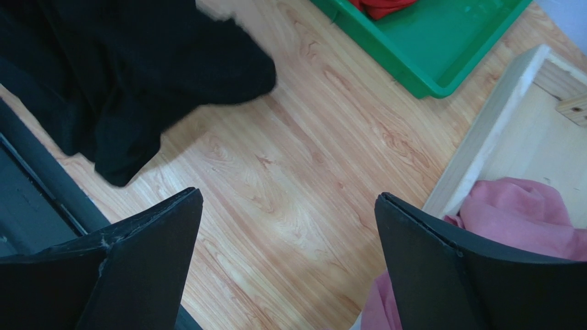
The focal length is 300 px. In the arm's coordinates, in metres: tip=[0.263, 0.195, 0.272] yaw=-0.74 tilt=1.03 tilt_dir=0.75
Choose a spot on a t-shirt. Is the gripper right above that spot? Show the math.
T-shirt: at (124, 62)
Going straight down, the gripper lands at: (268, 204)
Offset right in the picture ≈ -0.175 m
Offset up in the picture ≈ 0.168 m
Picture right, in the arm's axes = (cos(yaw), sin(yaw)) = (cos(-0.74), sin(-0.74)) = (0.738, -0.674)
Picture up, in the arm's axes = (-sin(yaw), cos(yaw)) = (0.674, 0.738)
Move = offset right * picture right + offset up * picture up = -0.175 * (0.738, -0.674) + 0.168 * (0.674, 0.738) = (-0.016, 0.242) m
Target = tip + move = (0.263, 0.195) + (-0.016, 0.242) = (0.247, 0.437) m
Length of the move = sqrt((-0.016)^2 + 0.242^2) = 0.243 m
Lined up (within 0.02 m)? 0.243 >= 0.02, so no
